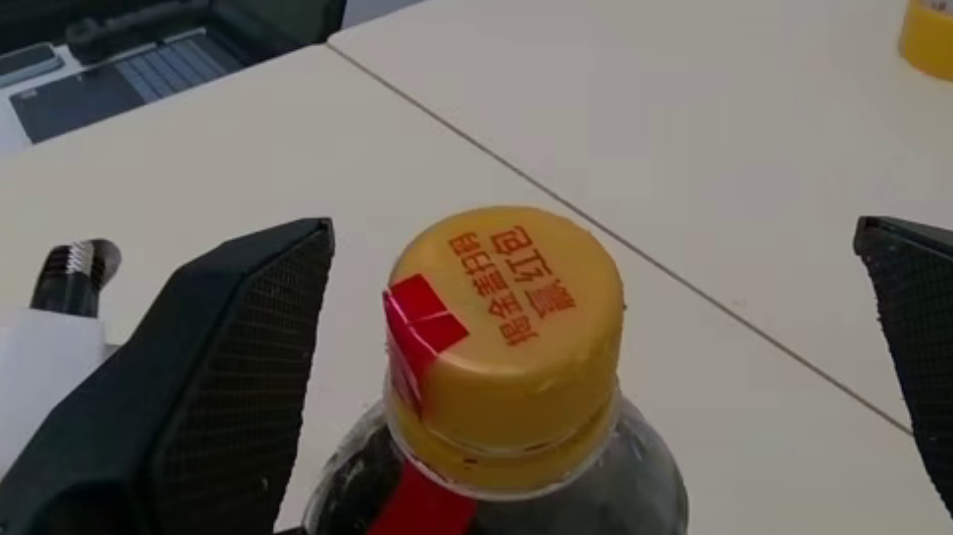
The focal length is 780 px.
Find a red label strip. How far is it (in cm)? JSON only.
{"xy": [426, 327], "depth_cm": 8.8}
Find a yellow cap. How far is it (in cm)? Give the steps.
Pixel: (506, 296)
Edge pixels: (505, 207), (505, 490)
Apparent span = 490 − 207 = 283 px
True span ≈ 3.5 cm
Depth = focal length × true span ÷ apparent span = 780 × 3.5 ÷ 283 = 9.6 cm
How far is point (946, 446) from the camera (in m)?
0.08
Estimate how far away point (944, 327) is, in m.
0.08
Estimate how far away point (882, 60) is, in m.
0.49
